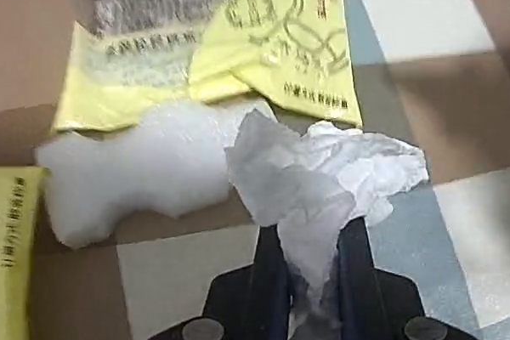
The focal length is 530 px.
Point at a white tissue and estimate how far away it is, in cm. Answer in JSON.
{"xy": [166, 167], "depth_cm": 17.3}
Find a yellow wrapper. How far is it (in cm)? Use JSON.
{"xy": [279, 32], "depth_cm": 20.5}
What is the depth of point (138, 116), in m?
0.181
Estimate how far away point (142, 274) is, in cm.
17.2
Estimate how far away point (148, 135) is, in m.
0.176
